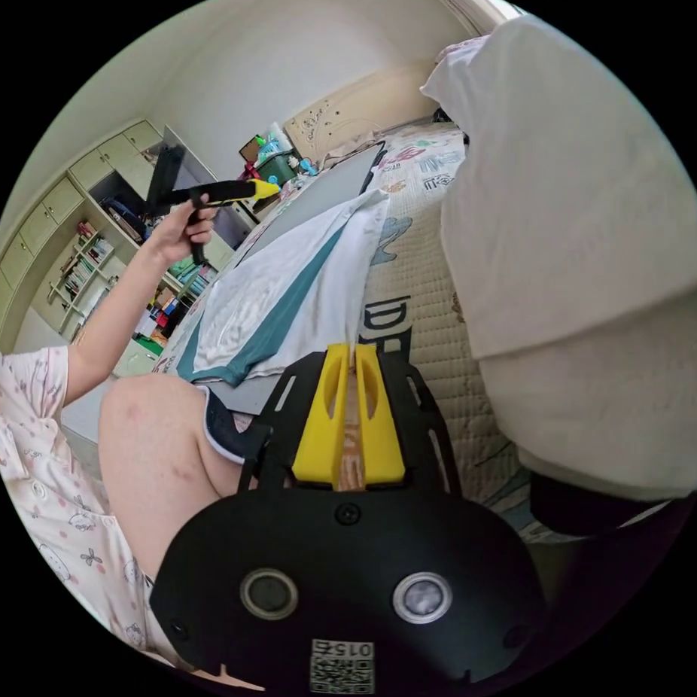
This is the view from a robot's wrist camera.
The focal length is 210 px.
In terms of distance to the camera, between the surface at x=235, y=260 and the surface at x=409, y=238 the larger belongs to the surface at x=235, y=260.
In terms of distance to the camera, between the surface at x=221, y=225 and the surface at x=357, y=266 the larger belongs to the surface at x=221, y=225.
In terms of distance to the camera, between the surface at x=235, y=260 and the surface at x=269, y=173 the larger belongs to the surface at x=269, y=173.
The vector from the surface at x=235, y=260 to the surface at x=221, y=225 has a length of 3.5 metres.
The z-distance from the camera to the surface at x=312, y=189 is 1.3 metres.
